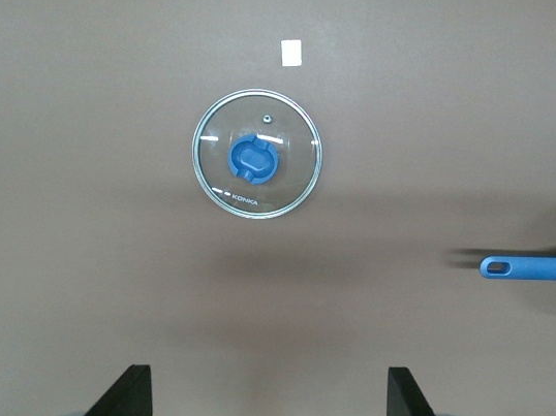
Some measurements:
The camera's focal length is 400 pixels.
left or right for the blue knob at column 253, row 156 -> left
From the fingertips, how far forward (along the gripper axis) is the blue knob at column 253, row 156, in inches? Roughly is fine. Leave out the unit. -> 14
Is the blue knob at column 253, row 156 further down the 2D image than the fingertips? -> no
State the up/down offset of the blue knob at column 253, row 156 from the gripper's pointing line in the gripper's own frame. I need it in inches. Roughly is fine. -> up by 5
